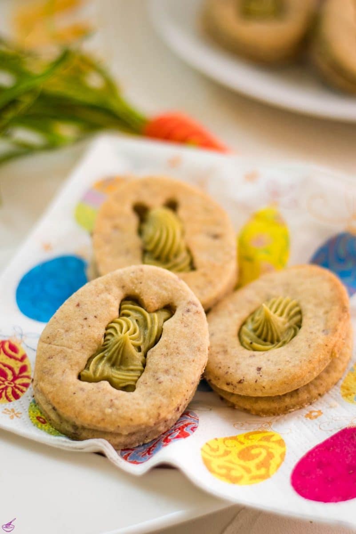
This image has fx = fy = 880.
Of the two, the green pistachio ganache filling at <125, 347> and the spot at <266, 259>, the one nearest the camera is the green pistachio ganache filling at <125, 347>.
The distance between the lens and the stack of cookie at <280, 341> is 28.6 centimetres.
The scene depth at the speckled cookie dough at <130, 369> is 27.0 centimetres.
Seen from the camera, the spot at <330, 262> lies at a depth of 32.2 centimetres.
